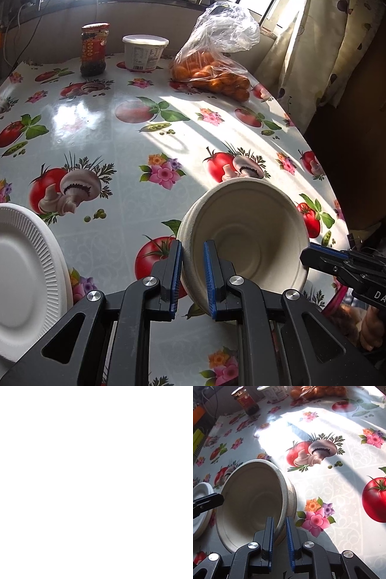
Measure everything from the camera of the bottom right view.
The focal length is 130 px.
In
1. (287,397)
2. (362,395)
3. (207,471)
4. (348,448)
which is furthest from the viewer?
(287,397)

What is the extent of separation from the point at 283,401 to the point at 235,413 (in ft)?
1.291

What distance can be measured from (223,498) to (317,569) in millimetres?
149

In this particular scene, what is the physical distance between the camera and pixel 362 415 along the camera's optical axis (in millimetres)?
231

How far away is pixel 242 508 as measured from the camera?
0.618ft

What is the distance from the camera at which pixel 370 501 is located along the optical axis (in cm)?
15.1

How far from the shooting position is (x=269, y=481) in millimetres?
176

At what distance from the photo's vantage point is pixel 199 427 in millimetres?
630

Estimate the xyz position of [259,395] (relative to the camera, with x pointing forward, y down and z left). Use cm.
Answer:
(60.5, -51.4, 16.0)

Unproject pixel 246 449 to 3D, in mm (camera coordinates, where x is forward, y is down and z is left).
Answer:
(347, -97, 124)

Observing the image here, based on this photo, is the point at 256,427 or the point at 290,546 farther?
the point at 256,427

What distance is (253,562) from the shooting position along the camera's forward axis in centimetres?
6.5

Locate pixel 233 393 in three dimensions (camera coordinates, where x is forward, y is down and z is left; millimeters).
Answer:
(394, -372, 220)

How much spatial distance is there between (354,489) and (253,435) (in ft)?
1.097

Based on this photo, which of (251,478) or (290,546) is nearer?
(290,546)

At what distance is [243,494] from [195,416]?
2.555 ft

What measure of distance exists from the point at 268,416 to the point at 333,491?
35.9cm

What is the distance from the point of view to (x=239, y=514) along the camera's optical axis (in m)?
0.184

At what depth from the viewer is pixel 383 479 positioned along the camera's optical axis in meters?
0.155

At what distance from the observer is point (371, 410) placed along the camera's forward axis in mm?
227

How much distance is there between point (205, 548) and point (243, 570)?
0.277 metres

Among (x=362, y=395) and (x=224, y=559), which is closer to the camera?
(x=224, y=559)

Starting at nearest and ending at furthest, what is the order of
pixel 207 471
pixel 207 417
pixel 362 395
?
pixel 362 395
pixel 207 471
pixel 207 417
